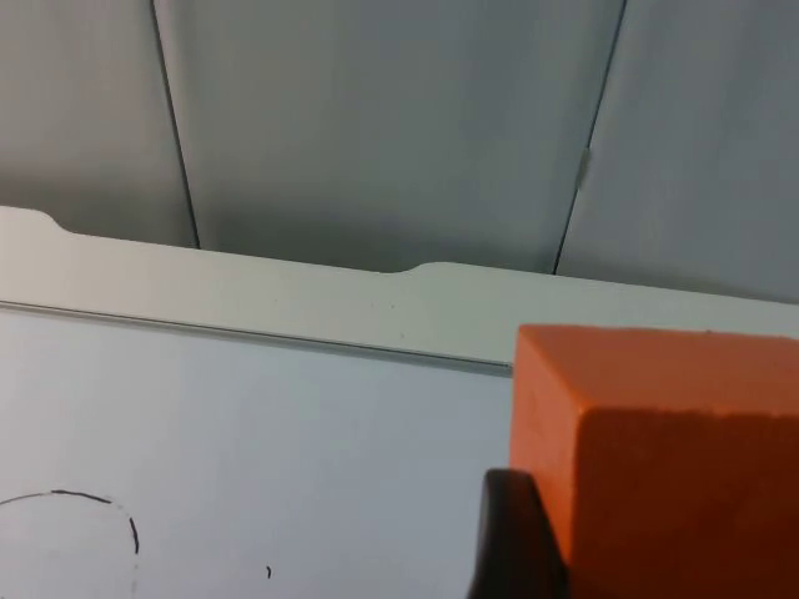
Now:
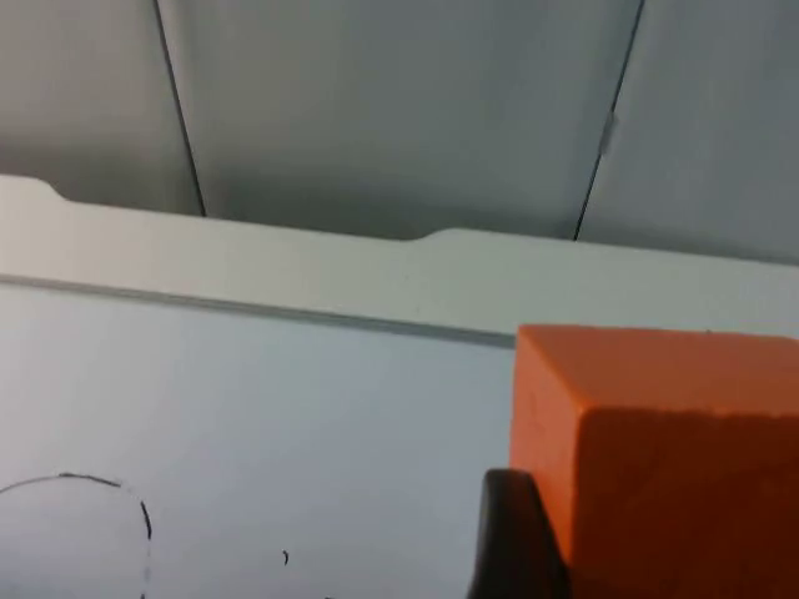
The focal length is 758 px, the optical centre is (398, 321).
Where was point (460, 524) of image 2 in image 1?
[440, 541]
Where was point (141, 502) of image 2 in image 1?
[130, 518]
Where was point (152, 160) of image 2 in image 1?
[150, 195]
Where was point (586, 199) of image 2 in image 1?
[565, 234]
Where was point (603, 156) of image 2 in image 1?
[580, 193]
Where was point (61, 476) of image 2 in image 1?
[54, 492]
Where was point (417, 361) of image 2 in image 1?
[401, 385]
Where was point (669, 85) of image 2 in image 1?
[640, 126]
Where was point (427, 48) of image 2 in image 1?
[413, 90]
